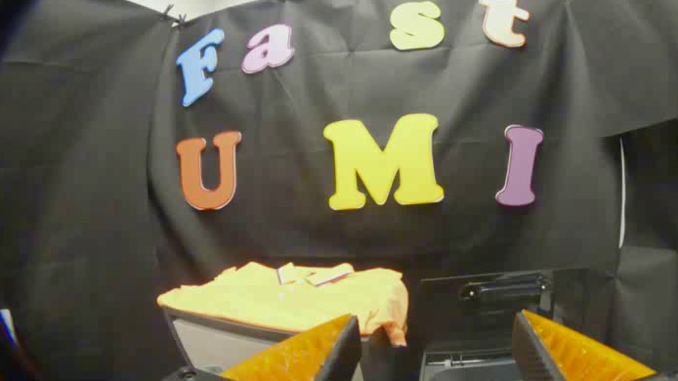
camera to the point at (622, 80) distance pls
54.2 cm
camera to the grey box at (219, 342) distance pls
40.8 cm
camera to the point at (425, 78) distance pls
93.1 cm
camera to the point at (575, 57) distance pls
74.4 cm
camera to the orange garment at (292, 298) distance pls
49.7 cm
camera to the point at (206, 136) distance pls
115.5 cm
